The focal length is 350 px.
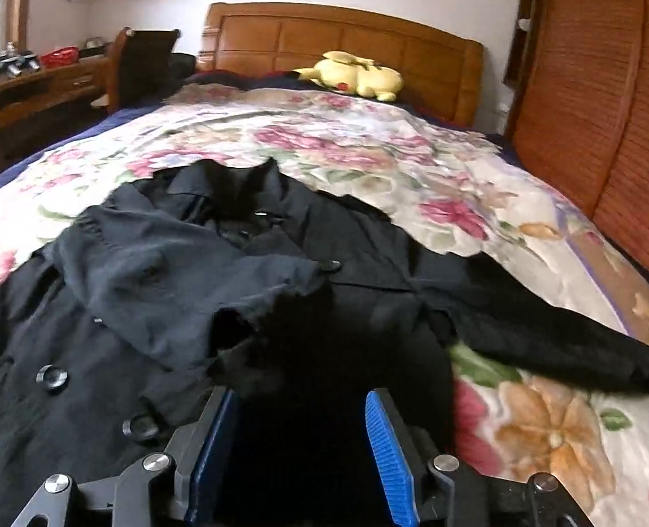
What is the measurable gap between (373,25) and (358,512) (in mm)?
1804

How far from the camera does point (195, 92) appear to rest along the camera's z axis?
125.0cm

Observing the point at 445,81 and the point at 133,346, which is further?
the point at 445,81

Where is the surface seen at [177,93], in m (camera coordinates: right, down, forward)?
(-0.586, -0.727, 1.253)

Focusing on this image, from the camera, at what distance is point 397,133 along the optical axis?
3.671 ft

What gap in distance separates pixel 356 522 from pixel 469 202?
0.602 metres

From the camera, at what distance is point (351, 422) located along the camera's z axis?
0.676ft

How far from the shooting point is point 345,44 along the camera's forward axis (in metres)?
1.445

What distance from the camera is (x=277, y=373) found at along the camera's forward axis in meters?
0.224

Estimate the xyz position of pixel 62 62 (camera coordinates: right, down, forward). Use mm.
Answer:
(-1213, -1036, 1136)

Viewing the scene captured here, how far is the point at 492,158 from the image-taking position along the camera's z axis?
1.003 meters

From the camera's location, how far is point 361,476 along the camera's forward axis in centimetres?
17.4

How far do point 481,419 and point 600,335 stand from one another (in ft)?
0.676

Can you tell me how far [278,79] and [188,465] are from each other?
1549 millimetres

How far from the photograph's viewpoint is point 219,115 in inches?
38.85

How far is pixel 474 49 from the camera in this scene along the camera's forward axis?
1.398 metres

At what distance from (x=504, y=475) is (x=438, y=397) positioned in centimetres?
8.1

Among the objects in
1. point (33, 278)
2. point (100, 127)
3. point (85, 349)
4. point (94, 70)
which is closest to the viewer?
point (85, 349)

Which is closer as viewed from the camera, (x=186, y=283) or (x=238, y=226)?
(x=186, y=283)

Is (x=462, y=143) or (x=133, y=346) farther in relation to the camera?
(x=462, y=143)

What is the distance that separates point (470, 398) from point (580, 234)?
0.483m

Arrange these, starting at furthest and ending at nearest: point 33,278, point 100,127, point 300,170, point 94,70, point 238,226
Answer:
point 94,70 > point 100,127 > point 300,170 > point 238,226 > point 33,278

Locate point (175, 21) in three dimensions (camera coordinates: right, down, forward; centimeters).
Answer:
(-76.7, -136.5, 146.9)
